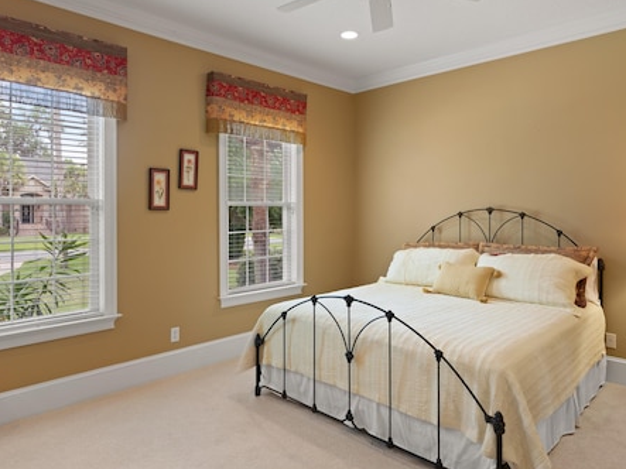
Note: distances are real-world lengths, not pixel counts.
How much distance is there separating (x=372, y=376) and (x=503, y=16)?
9.79 ft

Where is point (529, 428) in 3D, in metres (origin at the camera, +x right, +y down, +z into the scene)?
(1.00, 0.89, 2.09)

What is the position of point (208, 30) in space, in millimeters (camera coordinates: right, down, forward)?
(-901, -1776, 3962)

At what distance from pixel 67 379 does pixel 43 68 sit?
2.17m

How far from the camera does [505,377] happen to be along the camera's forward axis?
2.14m

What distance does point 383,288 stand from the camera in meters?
4.02

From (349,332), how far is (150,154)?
7.22 feet

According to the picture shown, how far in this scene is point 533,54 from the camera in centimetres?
396

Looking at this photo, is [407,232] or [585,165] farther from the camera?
[407,232]

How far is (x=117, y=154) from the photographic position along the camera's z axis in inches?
141

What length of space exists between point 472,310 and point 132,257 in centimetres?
263

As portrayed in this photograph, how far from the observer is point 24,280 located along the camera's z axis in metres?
3.24

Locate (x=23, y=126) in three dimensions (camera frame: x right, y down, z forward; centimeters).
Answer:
(-196, -74, 319)

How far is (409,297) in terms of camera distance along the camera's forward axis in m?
3.58

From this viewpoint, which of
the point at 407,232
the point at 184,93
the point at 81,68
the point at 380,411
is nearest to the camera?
the point at 380,411

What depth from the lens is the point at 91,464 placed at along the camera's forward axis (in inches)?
104

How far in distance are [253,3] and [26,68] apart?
1623 millimetres

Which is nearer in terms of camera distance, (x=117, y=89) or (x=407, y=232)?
(x=117, y=89)

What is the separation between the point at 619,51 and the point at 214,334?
13.7 ft

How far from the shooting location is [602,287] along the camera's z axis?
11.9ft

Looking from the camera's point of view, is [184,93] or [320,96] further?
[320,96]

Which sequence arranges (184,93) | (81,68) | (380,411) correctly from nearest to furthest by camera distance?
(380,411)
(81,68)
(184,93)

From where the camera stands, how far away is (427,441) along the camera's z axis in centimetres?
248
